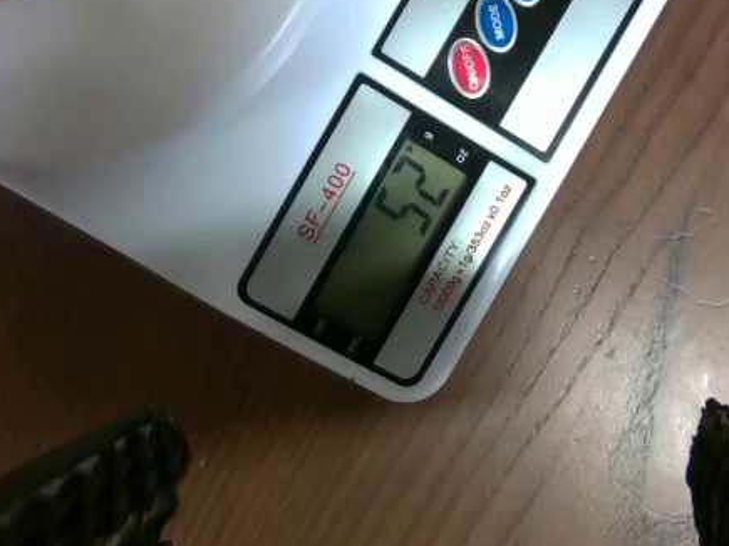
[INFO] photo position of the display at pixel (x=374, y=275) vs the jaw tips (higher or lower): Higher
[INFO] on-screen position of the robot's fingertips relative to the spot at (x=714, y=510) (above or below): Above
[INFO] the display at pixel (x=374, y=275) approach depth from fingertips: 0.06 meters
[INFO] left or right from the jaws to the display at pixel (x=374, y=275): Left
